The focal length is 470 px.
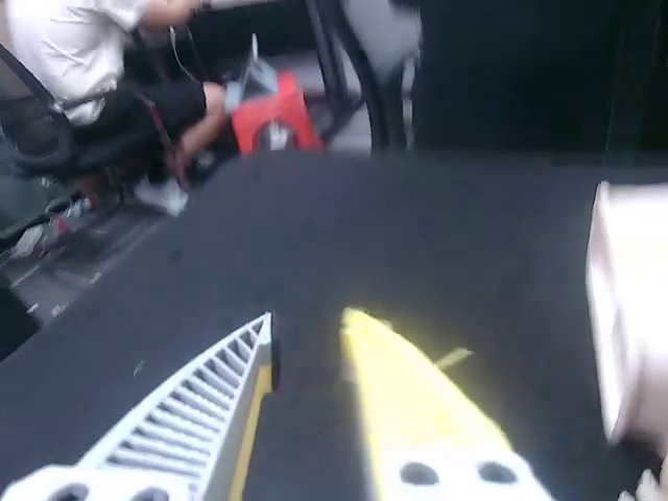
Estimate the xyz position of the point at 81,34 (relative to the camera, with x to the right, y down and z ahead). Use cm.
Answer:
(-73.6, -64.0, 145.6)

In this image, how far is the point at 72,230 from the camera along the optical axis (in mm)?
2116

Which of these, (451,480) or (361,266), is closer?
(451,480)

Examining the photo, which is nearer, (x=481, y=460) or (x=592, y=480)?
(x=481, y=460)

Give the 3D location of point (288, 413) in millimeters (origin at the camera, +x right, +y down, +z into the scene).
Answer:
(-24, 117, 329)

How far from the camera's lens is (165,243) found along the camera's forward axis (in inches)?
21.80

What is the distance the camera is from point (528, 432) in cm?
27.5

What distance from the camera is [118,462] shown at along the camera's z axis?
78mm

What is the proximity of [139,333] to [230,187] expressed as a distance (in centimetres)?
24.4

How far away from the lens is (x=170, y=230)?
0.58 meters

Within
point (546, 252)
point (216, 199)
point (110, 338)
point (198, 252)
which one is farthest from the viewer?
point (216, 199)

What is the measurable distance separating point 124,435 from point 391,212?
1.375 ft

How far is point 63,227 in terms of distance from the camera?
217.0 cm

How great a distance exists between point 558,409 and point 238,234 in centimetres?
35.6

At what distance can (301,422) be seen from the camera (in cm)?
32.1

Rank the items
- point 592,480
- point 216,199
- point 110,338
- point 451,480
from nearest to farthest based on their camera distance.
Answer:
point 451,480 < point 592,480 < point 110,338 < point 216,199

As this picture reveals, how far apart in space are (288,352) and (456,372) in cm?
12.8

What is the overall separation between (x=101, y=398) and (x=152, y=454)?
0.36m

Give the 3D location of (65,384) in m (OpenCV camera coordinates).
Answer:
(-0.225, 0.122, 0.416)

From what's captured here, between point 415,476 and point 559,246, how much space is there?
35.9cm

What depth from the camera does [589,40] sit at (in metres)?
0.52

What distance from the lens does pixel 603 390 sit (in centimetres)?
28.6

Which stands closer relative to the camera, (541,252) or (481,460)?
(481,460)
